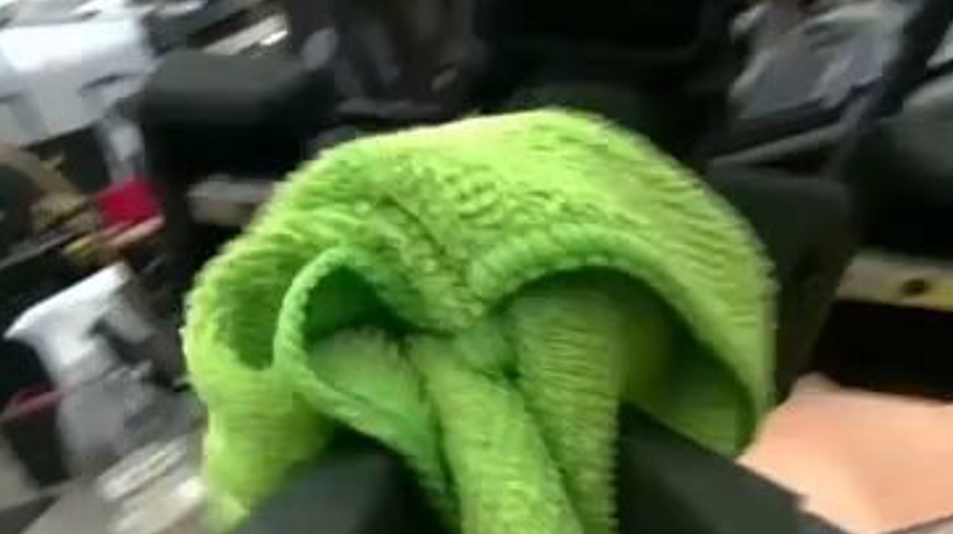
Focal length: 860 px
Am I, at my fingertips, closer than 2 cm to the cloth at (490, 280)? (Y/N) N
